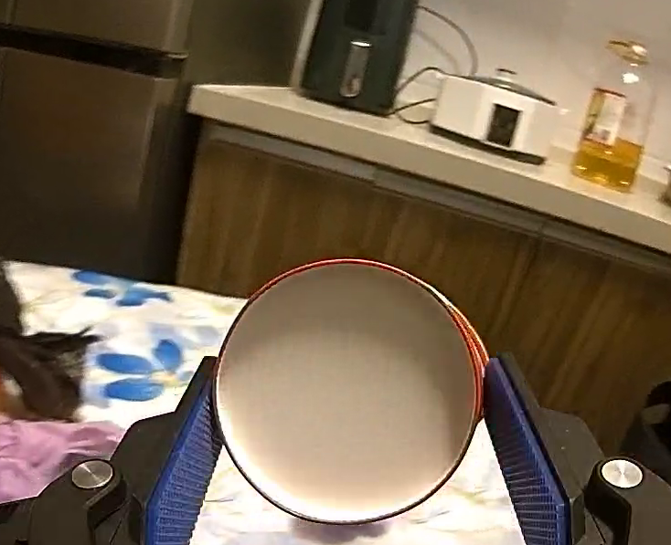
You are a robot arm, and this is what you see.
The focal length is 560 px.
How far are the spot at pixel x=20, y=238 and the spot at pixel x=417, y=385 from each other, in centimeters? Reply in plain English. Between the spot at pixel x=20, y=238 and the spot at pixel x=417, y=385, the distance is 104.1 cm.
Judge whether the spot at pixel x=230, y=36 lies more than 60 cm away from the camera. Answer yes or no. yes
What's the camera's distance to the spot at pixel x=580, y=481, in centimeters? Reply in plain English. From the viewpoint of this photo, the spot at pixel x=580, y=481 is 7.5 cm away.
